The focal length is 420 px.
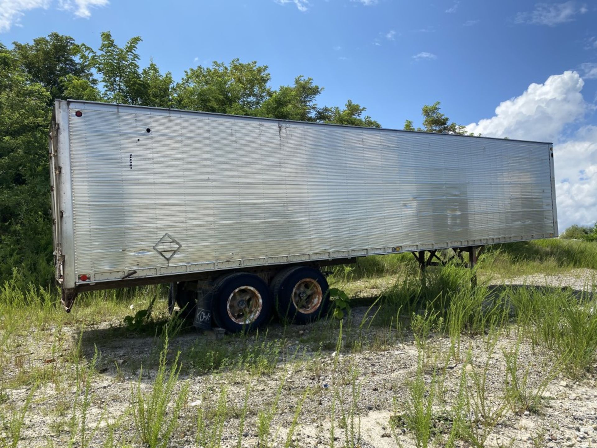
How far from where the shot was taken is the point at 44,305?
7.98 m

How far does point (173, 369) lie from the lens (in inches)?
146

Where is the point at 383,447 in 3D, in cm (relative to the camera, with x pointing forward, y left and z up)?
(363, -73, -192)

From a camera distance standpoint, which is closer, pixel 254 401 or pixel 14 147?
pixel 254 401

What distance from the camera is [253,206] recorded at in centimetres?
769

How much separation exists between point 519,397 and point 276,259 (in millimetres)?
4541

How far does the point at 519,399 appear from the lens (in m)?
4.32

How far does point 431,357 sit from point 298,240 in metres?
3.32

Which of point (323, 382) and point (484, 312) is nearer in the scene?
point (323, 382)

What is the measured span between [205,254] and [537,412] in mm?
5127

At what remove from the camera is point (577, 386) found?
491 centimetres

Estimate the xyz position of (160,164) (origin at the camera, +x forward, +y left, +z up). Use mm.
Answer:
(6949, 2263, 982)

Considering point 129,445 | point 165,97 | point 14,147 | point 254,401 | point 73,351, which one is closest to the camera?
point 129,445

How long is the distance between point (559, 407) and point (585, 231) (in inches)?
1194

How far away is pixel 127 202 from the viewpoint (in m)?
6.64

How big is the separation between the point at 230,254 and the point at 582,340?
526 cm

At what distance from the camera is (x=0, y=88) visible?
44.7 feet

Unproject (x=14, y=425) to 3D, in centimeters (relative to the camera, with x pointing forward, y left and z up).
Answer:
(330, 222, -157)

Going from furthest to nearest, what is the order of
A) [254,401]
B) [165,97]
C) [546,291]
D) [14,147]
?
[165,97]
[14,147]
[546,291]
[254,401]

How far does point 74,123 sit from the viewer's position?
20.6 feet

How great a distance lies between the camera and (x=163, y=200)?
6.92 m

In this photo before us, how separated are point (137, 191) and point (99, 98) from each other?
8.77m

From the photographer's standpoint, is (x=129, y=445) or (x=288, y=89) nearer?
(x=129, y=445)
